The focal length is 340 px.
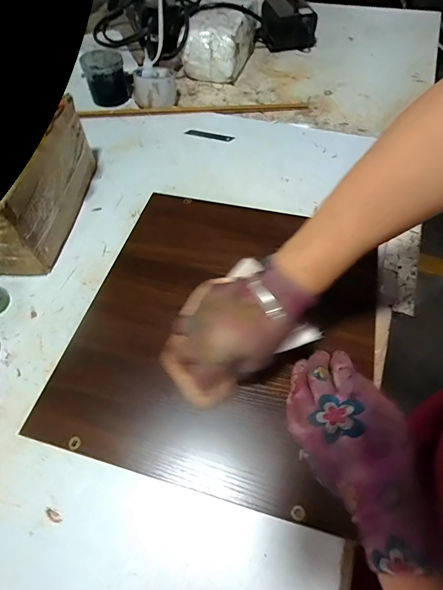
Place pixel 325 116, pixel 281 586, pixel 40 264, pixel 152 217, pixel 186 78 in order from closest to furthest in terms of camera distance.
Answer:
1. pixel 281 586
2. pixel 40 264
3. pixel 152 217
4. pixel 325 116
5. pixel 186 78

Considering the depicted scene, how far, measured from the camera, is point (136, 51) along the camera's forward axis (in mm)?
825

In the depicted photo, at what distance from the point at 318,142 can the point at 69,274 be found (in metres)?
0.499

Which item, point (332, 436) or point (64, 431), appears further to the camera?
point (64, 431)

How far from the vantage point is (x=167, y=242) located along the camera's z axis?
0.483m

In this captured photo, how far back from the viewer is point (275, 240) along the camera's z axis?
47.9 cm

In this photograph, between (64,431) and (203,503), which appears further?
(64,431)

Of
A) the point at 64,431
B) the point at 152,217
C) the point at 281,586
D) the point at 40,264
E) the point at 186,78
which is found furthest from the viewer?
the point at 186,78

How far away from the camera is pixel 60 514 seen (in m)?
0.318

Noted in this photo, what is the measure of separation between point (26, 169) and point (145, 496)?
0.383 m

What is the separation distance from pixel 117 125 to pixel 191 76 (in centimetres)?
25.6

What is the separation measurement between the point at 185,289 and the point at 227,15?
70.6cm

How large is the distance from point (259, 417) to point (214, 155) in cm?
47.1

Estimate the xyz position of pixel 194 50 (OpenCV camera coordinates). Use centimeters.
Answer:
(-5.8, -53.5, 74.0)

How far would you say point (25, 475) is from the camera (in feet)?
1.094

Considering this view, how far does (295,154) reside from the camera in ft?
2.050

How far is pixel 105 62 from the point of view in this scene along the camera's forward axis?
694mm

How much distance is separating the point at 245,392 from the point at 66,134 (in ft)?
1.447

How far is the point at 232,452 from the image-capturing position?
1.080ft

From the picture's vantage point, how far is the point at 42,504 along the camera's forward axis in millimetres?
322

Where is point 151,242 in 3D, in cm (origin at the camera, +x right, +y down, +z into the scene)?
(-9.9, -7.6, 48.3)

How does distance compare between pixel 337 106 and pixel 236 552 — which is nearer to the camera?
pixel 236 552

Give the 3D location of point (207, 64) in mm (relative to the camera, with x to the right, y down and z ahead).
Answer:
(-32, -519, 760)
